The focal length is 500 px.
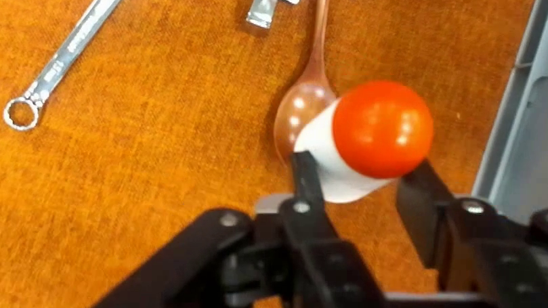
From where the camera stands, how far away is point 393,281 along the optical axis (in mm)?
340

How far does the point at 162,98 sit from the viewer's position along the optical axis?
30.5 cm

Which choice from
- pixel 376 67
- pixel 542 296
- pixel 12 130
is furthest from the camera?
pixel 376 67

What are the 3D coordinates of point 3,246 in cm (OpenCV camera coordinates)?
(-15.9, 5.4, 29.5)

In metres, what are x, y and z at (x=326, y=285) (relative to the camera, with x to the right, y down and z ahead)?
(0.009, 0.024, 0.092)

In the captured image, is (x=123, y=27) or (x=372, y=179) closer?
(x=372, y=179)

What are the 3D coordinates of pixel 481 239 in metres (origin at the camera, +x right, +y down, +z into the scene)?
(0.044, 0.018, 0.108)

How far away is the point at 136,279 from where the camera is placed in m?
0.100

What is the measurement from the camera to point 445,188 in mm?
141

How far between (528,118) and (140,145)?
9.88 inches

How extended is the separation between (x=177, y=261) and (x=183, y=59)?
0.722 feet

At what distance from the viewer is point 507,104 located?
1.106 ft

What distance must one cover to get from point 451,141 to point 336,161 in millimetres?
214

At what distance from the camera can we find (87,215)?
0.302 metres

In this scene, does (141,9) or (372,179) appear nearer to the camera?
(372,179)

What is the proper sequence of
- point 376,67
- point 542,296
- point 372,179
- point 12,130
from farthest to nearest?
point 376,67 > point 12,130 > point 372,179 > point 542,296

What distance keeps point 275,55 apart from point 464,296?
0.774 ft

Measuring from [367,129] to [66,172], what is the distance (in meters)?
0.222

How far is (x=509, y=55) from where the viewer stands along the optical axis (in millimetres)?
339

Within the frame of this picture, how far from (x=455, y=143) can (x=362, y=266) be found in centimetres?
26.3

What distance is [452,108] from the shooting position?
1.097ft

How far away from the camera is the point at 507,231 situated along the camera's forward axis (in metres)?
0.120
